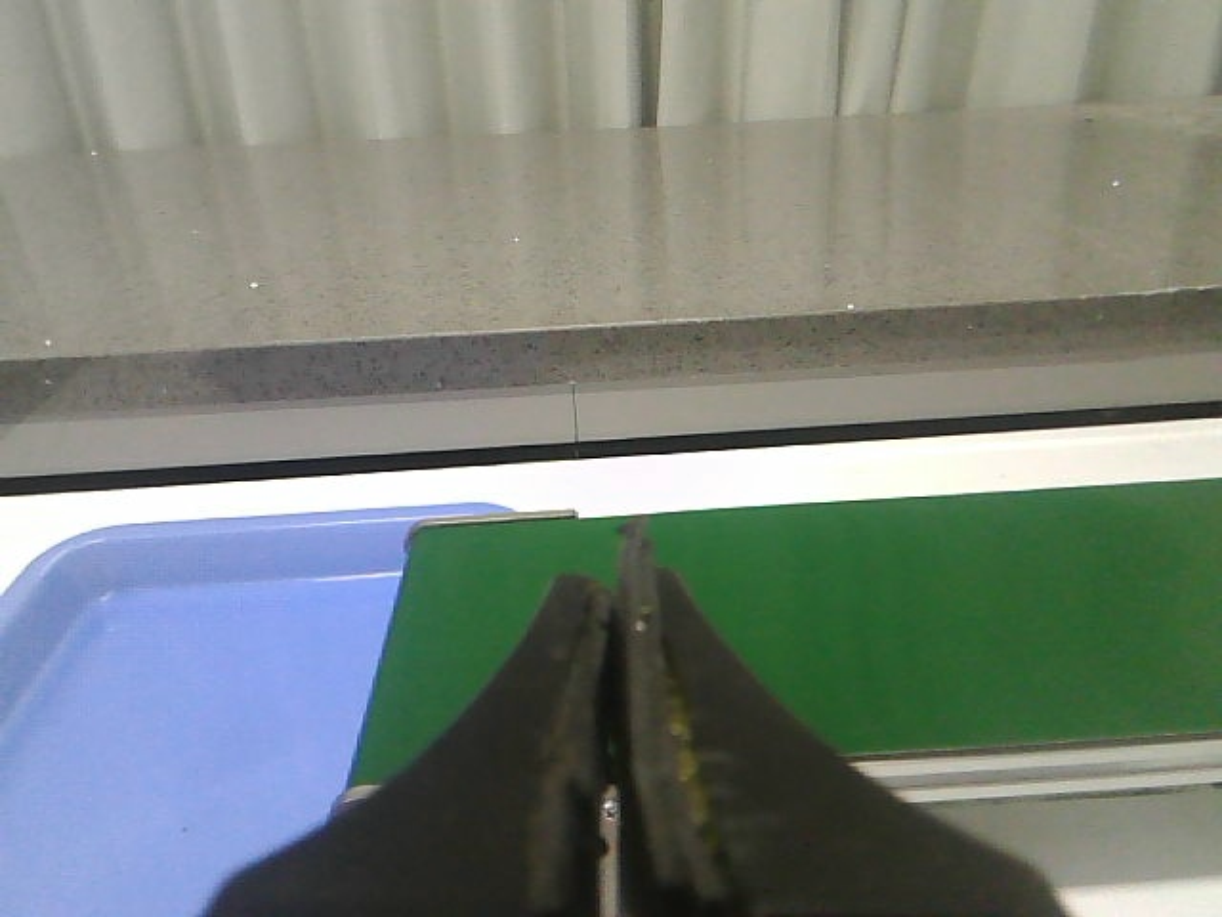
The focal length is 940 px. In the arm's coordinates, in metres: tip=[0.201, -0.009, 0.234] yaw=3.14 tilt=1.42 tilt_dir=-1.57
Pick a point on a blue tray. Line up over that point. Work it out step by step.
Blue tray: pixel (172, 669)
Going straight down, the gripper lands: below the image
Error right in the image ≈ -0.208 m
Error up in the image ≈ 0.253 m
Image right, in the arm's axes = (cos(yaw), sin(yaw)) = (cos(3.14), sin(3.14)) = (-1.000, 0.002)
Image up, in the arm's axes = (-sin(yaw), cos(yaw)) = (-0.002, -1.000)
Move = error right · image right + error up · image up = -0.208 · (-1.000, 0.002) + 0.253 · (-0.002, -1.000) = (0.207, -0.253) m
Target = tip + move = (0.201, -0.009) + (0.207, -0.253) = (0.408, -0.262) m
Length of the move = √(0.207² + (-0.253)²) = 0.327 m
Lined up before moving (within 0.02 m)? 0.327 ≥ 0.02, so no
